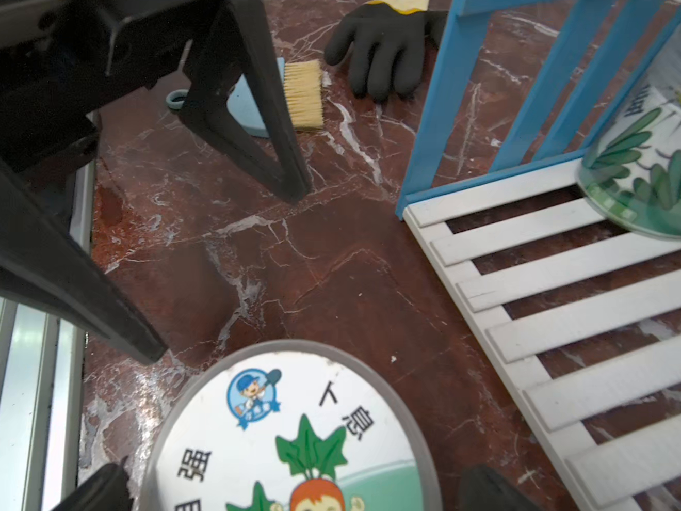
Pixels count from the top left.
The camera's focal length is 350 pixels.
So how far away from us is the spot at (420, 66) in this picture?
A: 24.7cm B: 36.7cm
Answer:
B
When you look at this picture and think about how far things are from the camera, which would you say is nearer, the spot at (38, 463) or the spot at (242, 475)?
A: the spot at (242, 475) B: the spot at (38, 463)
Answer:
A
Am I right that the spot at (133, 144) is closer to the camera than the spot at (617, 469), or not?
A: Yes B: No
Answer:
B
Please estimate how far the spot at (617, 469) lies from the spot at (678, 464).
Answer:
2.7cm
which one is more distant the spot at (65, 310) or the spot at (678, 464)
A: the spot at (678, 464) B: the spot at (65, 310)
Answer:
A
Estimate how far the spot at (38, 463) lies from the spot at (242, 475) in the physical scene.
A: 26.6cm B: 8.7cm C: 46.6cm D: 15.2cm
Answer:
D
